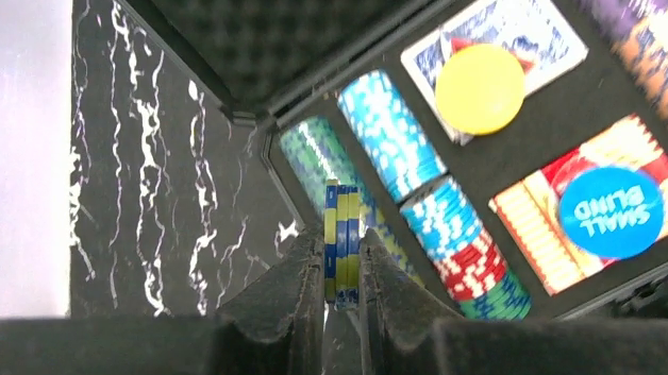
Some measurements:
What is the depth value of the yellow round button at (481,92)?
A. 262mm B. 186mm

A

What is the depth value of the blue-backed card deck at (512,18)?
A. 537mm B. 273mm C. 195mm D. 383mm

B

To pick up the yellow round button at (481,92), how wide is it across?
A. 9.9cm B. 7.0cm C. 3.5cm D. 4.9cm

D

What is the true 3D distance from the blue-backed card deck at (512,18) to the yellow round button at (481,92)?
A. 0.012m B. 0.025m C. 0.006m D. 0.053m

D

